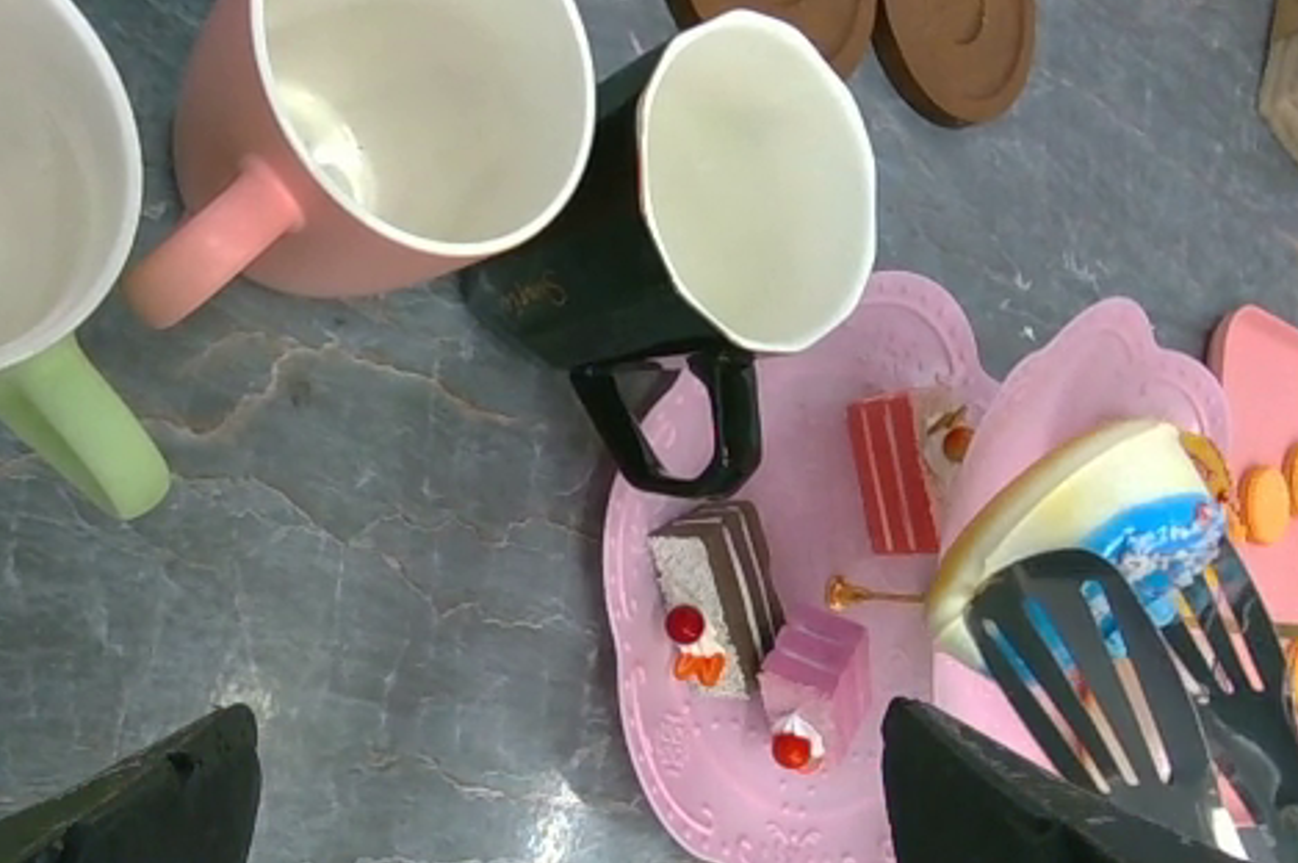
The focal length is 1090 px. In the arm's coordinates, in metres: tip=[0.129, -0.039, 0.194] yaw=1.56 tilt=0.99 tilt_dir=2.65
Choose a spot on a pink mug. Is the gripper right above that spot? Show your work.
Pink mug: pixel (388, 87)
Spot straight below the gripper: (188, 650)
Gap right in the picture ≈ 0.046 m
Gap up in the picture ≈ 0.156 m
Picture right, in the arm's axes = (cos(yaw), sin(yaw)) = (cos(1.56), sin(1.56)) = (0.011, 1.000)
Picture up, in the arm's axes = (-sin(yaw), cos(yaw)) = (-1.000, 0.011)
Move = gap right × picture right + gap up × picture up = 0.046 × (0.011, 1.000) + 0.156 × (-1.000, 0.011) = (-0.155, 0.048) m
New position = tip + move = (0.129, -0.039) + (-0.155, 0.048) = (-0.026, 0.009) m
Length of the move = √((-0.155)² + 0.048²) = 0.162 m
Lined up (within 0.02 m)? 0.162 ≥ 0.02, so no
